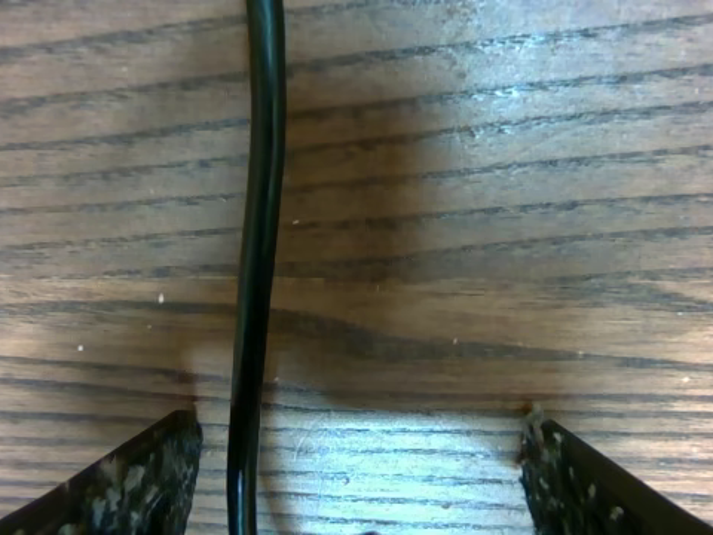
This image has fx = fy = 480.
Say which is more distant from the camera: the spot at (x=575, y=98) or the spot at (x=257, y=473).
The spot at (x=257, y=473)

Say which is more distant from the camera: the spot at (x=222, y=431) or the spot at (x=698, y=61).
The spot at (x=222, y=431)

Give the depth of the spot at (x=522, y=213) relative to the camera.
3.3 in

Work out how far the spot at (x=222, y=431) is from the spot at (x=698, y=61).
4.3 in

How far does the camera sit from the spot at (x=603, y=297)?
3.4 in

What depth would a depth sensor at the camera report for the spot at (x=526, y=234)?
3.3 in

